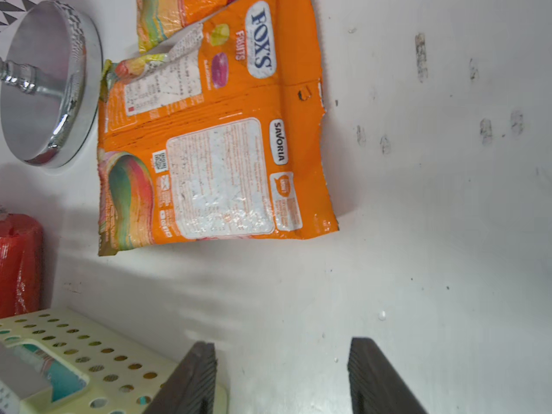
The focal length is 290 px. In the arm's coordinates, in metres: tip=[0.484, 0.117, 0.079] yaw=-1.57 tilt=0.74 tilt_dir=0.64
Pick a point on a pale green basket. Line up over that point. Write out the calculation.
Pale green basket: pixel (125, 373)
Spot straight below the gripper: (327, 297)
Offset right in the image ≈ -0.112 m
Offset up in the image ≈ -0.048 m
Image right, in the arm's axes = (cos(yaw), sin(yaw)) = (cos(-1.57), sin(-1.57)) = (0.001, -1.000)
Image up, in the arm's axes = (-sin(yaw), cos(yaw)) = (1.000, 0.001)
Move = offset right · image right + offset up · image up = -0.112 · (0.001, -1.000) + (-0.048) · (1.000, 0.001) = (-0.048, 0.112) m
Target = tip + move = (0.484, 0.117) + (-0.048, 0.112) = (0.436, 0.229) m
Length of the move = √((-0.048)² + 0.112²) = 0.122 m
Lined up already (within 0.02 m)? 0.122 ≥ 0.02, so no
